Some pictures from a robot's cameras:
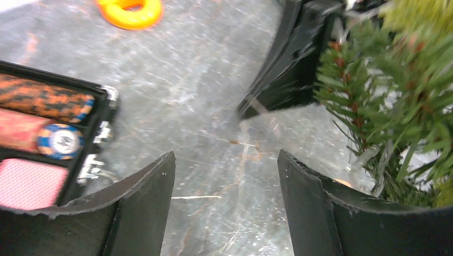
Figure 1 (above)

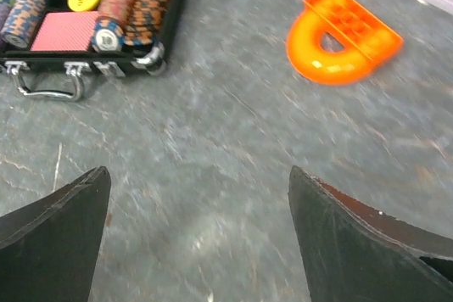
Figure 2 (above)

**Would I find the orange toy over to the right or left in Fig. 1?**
Left.

